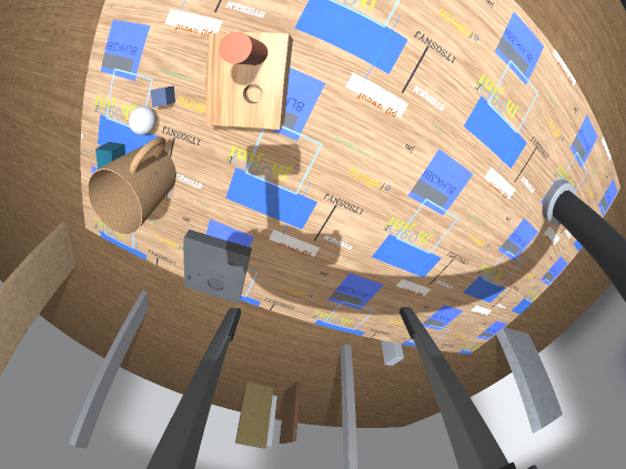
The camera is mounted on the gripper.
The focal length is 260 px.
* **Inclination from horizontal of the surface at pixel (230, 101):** 0 degrees
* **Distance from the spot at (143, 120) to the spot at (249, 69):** 0.156 metres
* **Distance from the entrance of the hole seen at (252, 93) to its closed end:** 0.016 metres
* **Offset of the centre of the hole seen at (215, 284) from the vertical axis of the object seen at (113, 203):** 0.225 metres
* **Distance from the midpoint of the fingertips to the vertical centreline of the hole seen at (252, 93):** 0.126 metres
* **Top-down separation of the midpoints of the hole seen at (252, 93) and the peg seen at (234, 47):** 0.044 metres
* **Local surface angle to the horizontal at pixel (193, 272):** 2 degrees
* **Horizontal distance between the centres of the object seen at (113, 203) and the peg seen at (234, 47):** 0.235 metres
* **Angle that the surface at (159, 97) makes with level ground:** 0 degrees
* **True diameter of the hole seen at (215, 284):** 0.033 metres
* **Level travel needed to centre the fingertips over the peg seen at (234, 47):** 0.163 metres
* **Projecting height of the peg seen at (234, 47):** 0.070 metres
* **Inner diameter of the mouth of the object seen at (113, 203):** 0.092 metres
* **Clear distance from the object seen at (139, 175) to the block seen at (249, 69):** 0.064 metres
